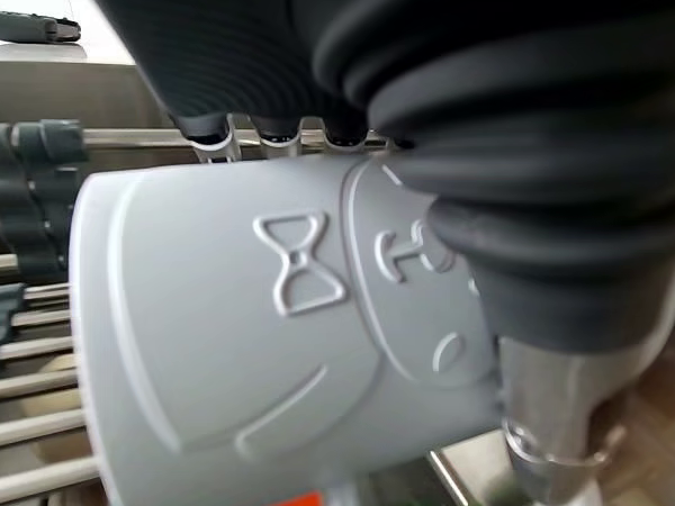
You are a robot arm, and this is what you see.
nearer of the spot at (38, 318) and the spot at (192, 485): spot at (192, 485)
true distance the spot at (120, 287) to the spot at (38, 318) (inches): 5.2
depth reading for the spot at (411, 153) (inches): 2.5
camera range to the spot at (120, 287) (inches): 2.4
